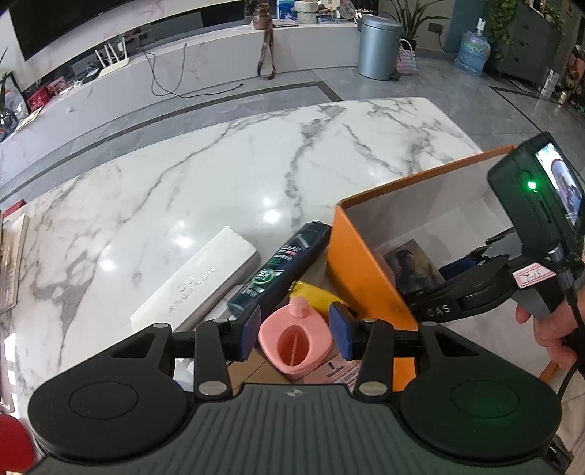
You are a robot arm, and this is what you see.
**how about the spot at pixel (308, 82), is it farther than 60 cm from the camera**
Yes

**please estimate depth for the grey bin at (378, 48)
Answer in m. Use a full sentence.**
In this image, the depth of the grey bin at (378, 48) is roughly 1.221 m.

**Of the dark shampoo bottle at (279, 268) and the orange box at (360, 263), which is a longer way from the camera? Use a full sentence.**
When the dark shampoo bottle at (279, 268) and the orange box at (360, 263) are compared by camera distance, the farther is the dark shampoo bottle.

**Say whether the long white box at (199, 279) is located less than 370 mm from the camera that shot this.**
Yes

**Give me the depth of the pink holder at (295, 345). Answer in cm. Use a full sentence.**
The camera sees the pink holder at (295, 345) at a depth of 19.7 cm.

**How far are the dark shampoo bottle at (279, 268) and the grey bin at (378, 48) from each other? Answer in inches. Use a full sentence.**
The dark shampoo bottle at (279, 268) and the grey bin at (378, 48) are 62.5 in apart.

